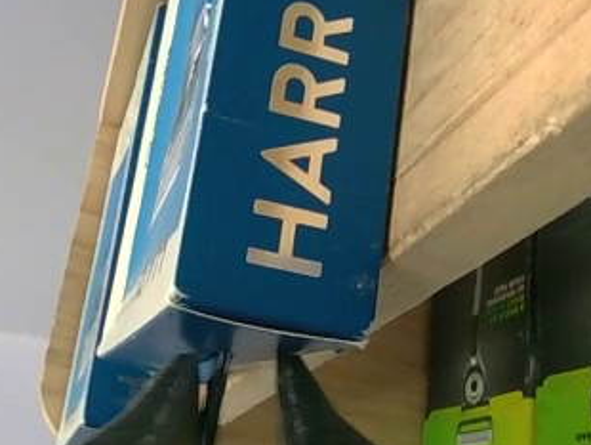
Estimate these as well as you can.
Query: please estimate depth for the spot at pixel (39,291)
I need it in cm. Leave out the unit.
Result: 87.0
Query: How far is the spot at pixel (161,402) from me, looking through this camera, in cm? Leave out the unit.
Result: 11.2
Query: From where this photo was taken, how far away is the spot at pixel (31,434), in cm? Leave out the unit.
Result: 91.1
